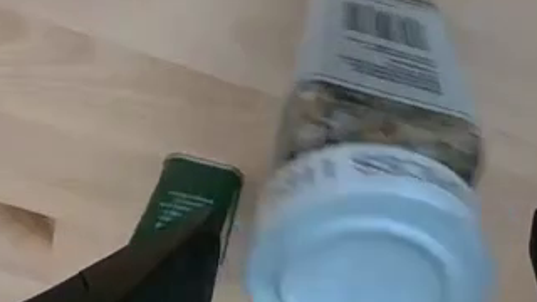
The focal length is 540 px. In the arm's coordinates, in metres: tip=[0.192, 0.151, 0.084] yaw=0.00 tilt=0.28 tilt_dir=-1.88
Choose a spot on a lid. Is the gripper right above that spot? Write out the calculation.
Lid: pixel (371, 275)
Where the gripper would land: (377, 225)
Offset right in the picture ≈ -0.001 m
Offset up in the picture ≈ 0.003 m
Picture right, in the arm's axes = (cos(yaw), sin(yaw)) = (cos(0.00), sin(0.00)) = (1.000, 0.000)
Picture up, in the arm's axes = (-sin(yaw), cos(yaw)) = (0.000, 1.000)
Move = offset right · picture right + offset up · picture up = -0.001 · (1.000, 0.000) + 0.003 · (0.000, 1.000) = (-0.001, 0.003) m
New position = tip + move = (0.192, 0.151) + (-0.001, 0.003) = (0.191, 0.154) m
Length of the move = √((-0.001)² + 0.003²) = 0.003 m
Lined up (within 0.02 m)? 0.003 < 0.02, so yes
